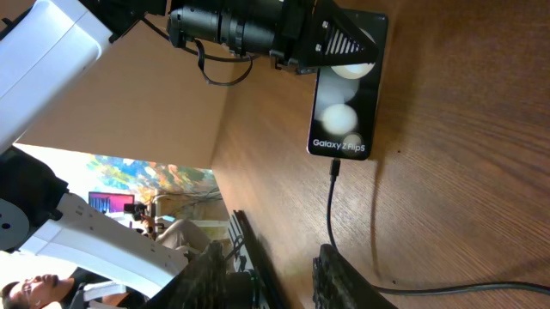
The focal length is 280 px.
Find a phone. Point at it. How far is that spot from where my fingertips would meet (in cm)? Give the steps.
Where the fingertips would meet: at (271, 256), depth ~ 9.5 cm
Phone: at (348, 82), depth ~ 29.9 cm
Ahead = object depth - fingertip depth = 29.9 - 9.5 = 20.4 cm
Right of the fingertips ~ 8.2 cm
Down from the fingertips ~ -11.1 cm
Total distance = sqrt(ahead**2 + right**2 + down**2) = sqrt(20.4**2 + 8.2**2 + (-11.1)**2) = 24.6 cm
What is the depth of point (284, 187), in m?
0.496
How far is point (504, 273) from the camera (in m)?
0.197
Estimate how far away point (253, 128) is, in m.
0.661
